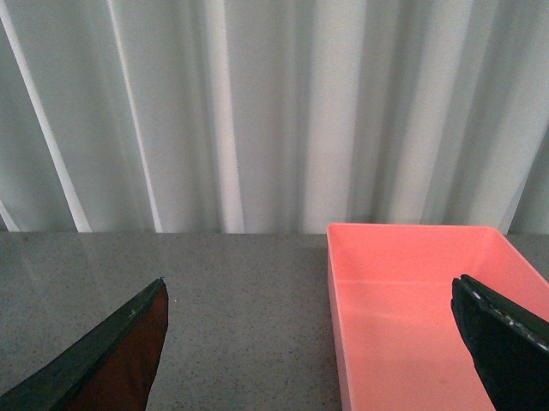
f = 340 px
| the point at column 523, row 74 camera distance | 0.51 metres |
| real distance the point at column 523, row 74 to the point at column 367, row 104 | 0.23 metres |
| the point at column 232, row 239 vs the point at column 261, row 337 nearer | the point at column 261, row 337 |
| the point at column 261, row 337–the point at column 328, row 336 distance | 0.09 metres |
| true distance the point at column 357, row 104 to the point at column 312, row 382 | 0.41 metres |
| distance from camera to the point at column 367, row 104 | 0.57 metres |
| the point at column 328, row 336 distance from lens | 0.45 metres |
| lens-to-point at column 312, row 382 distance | 0.39 metres |
